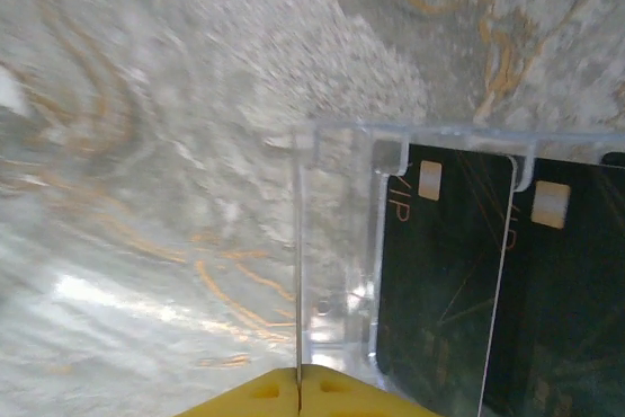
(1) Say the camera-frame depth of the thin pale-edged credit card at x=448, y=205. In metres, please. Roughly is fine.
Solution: 0.13
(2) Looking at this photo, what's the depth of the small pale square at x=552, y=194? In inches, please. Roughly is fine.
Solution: 4
